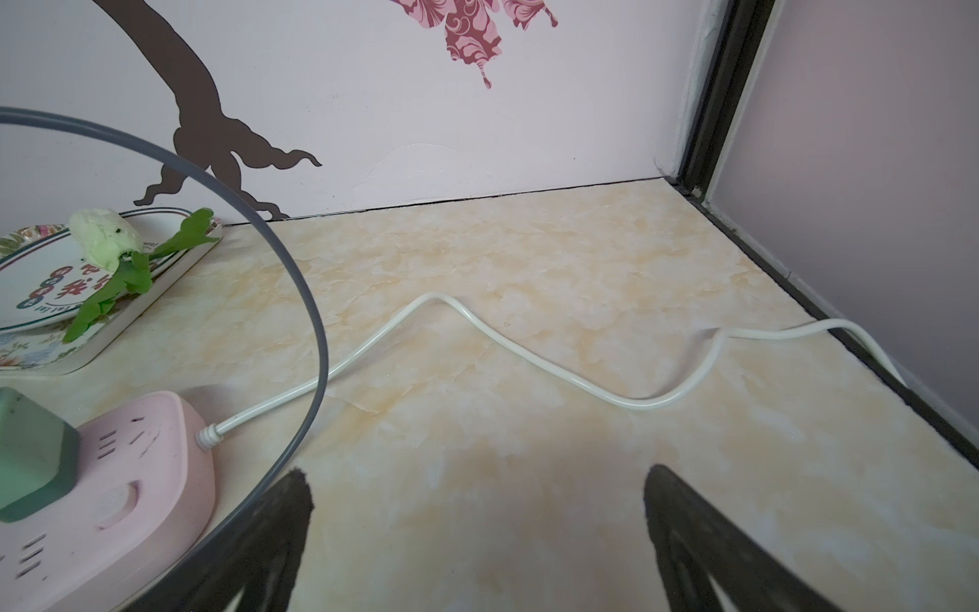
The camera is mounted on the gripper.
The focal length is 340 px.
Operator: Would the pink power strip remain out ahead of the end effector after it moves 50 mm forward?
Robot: no
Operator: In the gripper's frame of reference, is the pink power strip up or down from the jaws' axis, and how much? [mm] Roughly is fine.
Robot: down by 75 mm
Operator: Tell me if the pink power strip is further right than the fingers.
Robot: no
